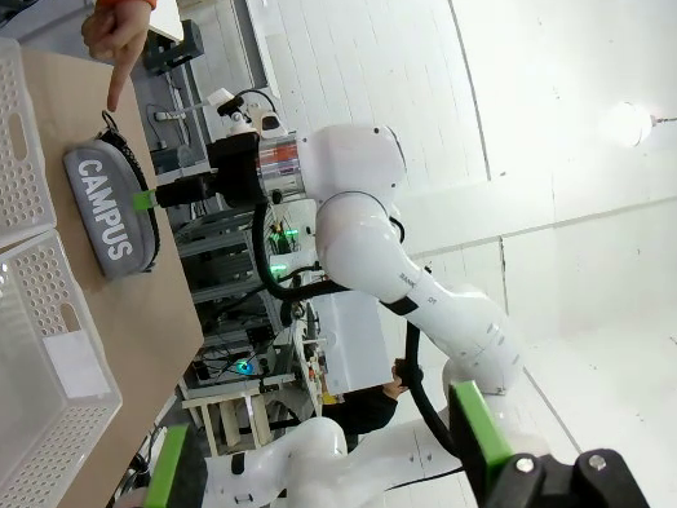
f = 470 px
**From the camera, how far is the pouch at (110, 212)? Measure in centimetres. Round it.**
61

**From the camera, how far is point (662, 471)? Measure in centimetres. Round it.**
258

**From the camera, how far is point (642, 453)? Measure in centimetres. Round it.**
282

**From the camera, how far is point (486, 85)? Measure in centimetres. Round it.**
373

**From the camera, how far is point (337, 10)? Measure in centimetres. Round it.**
350

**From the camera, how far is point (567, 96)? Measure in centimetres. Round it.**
376

